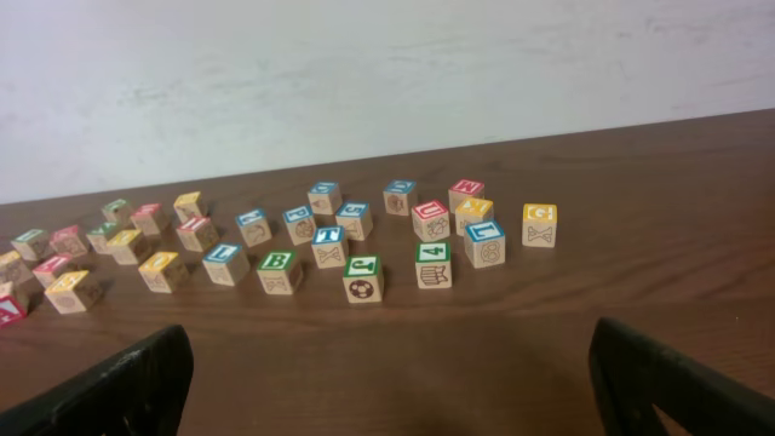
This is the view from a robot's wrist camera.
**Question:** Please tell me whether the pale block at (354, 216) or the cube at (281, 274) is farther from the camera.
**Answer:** The pale block

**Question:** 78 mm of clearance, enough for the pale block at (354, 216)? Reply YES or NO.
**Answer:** YES

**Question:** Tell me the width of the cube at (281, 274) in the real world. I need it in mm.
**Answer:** 41 mm

